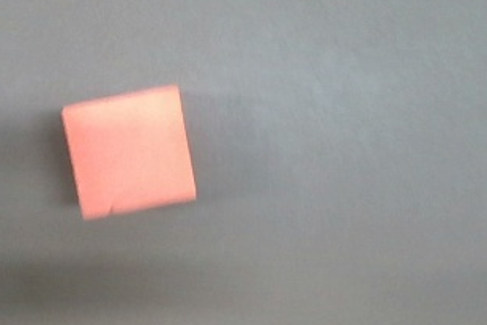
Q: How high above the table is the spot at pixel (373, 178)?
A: It's 0mm up.
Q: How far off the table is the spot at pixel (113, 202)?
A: It's 51mm up.
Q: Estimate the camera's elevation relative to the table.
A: It's 380mm up.
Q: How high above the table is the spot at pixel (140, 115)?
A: It's 50mm up.
